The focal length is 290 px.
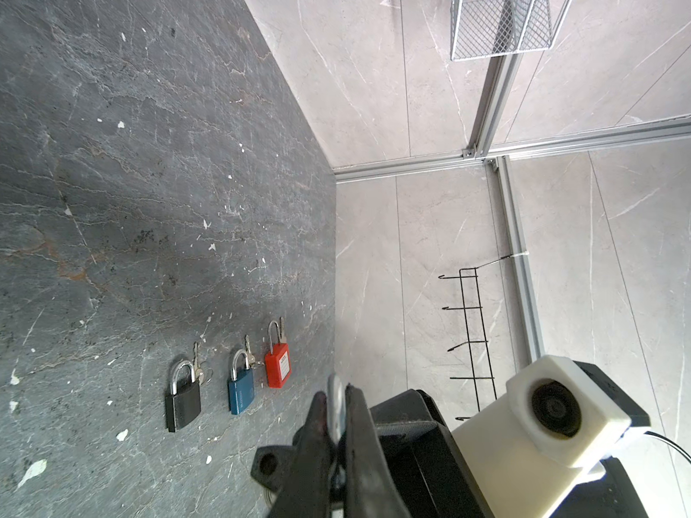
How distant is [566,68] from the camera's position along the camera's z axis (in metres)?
0.571

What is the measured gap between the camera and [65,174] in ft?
0.598

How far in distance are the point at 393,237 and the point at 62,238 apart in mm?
742

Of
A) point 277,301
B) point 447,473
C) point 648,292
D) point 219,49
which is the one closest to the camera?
point 447,473

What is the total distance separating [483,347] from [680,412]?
0.372 meters

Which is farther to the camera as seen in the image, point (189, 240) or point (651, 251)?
point (651, 251)

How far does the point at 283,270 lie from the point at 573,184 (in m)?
0.775

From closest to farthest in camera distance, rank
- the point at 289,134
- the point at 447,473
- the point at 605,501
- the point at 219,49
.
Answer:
the point at 447,473 < the point at 605,501 < the point at 219,49 < the point at 289,134

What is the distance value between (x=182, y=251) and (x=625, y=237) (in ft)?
3.058

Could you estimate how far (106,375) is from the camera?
204mm

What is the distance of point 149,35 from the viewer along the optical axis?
24.6 centimetres

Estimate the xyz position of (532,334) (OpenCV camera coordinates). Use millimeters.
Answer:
(432, 162, 687)

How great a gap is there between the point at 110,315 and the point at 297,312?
1.118 feet

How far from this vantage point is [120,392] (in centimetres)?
21.4

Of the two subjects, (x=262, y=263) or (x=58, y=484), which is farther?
(x=262, y=263)

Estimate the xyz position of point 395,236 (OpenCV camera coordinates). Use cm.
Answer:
(14.4, -6.4, 84.8)

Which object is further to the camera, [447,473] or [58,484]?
[58,484]

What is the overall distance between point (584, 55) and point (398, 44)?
357mm

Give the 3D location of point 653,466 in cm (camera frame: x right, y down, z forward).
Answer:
(61.2, 38.6, 61.0)

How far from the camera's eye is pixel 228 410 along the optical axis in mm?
333

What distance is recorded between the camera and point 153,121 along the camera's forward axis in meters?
0.248

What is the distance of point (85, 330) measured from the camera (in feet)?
0.628

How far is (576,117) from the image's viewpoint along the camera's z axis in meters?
0.700
